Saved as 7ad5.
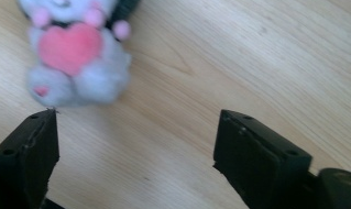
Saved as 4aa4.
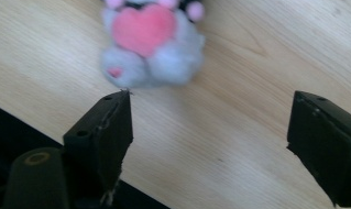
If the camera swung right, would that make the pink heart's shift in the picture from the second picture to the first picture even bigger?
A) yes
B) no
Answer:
A
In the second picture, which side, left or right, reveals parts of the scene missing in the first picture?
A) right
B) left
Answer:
B
